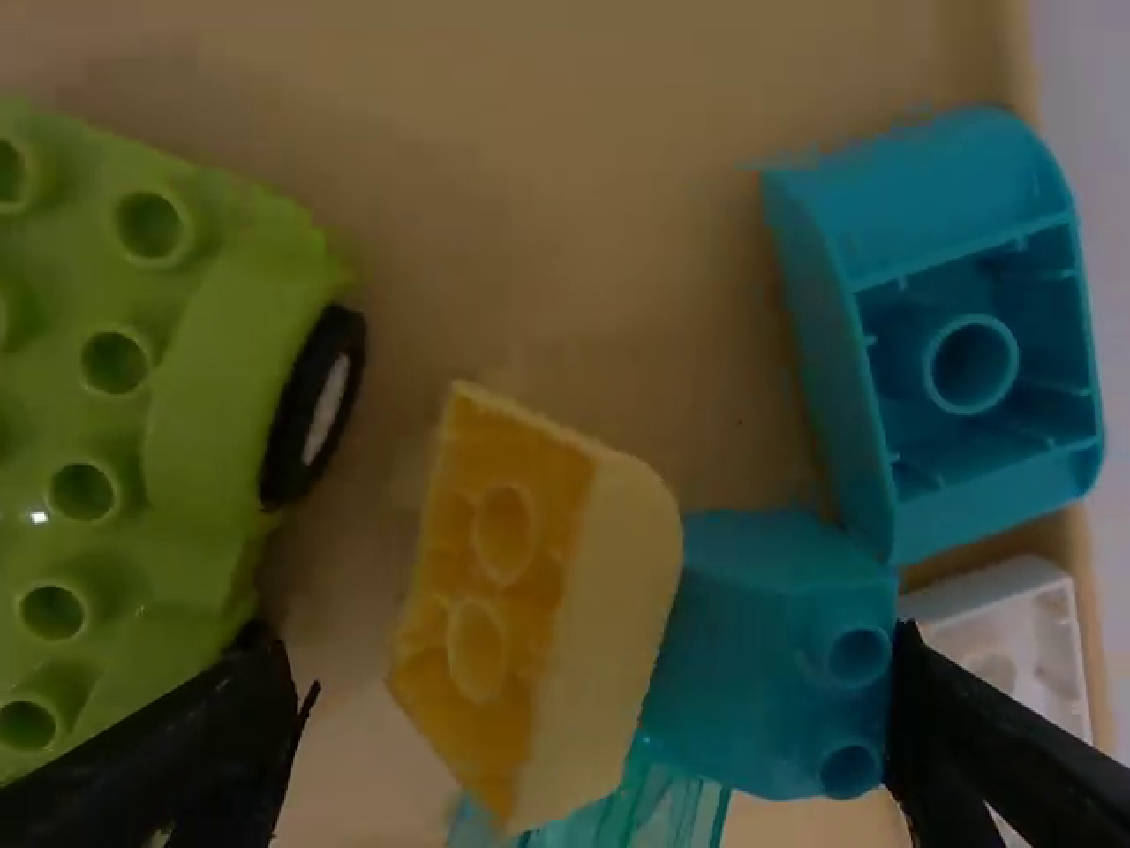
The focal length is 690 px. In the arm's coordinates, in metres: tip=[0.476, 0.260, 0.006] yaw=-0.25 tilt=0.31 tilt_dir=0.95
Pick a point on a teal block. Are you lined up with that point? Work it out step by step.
Teal block: at (772, 663)
Spot straight below the gripper: (583, 680)
Error right in the image ≈ 0.024 m
Error up in the image ≈ 0.004 m
Image right, in the arm's axes = (cos(yaw), sin(yaw)) = (cos(-0.25), sin(-0.25)) = (0.969, -0.247)
Image up, in the arm's axes = (-sin(yaw), cos(yaw)) = (0.247, 0.969)
Move = error right × image right + error up × image up = 0.024 × (0.969, -0.247) + 0.004 × (0.247, 0.969) = (0.024, -0.002) m
New position = tip + move = (0.476, 0.260) + (0.024, -0.002) = (0.500, 0.258) m
Distance to move = √(0.024² + (-0.002)²) = 0.024 m
Lined up (within 0.02 m)? 0.024 ≥ 0.02, so no
